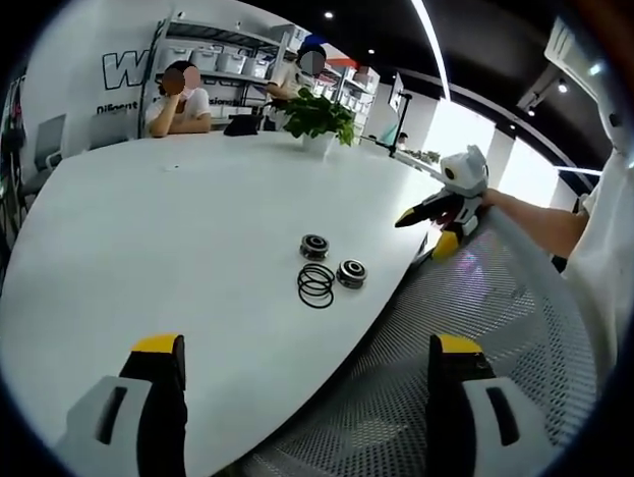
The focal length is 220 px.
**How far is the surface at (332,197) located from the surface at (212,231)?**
32.8cm

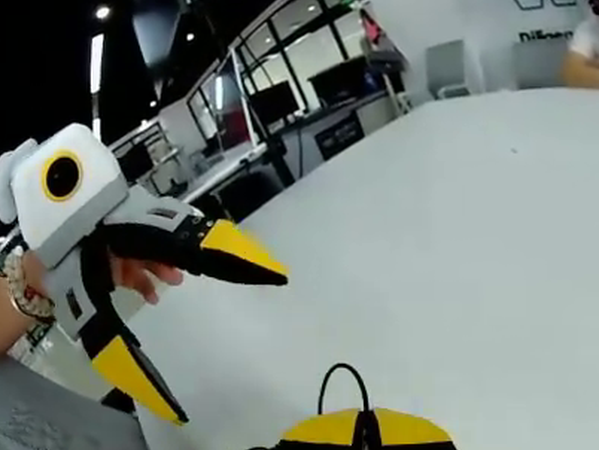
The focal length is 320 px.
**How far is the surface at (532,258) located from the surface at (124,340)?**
28.9cm

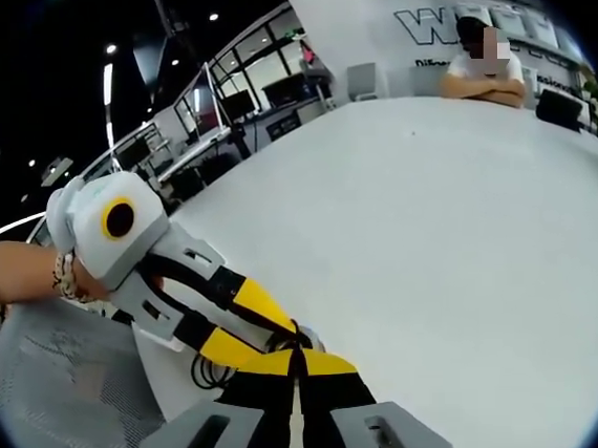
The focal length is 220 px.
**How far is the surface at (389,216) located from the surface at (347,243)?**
5.9cm

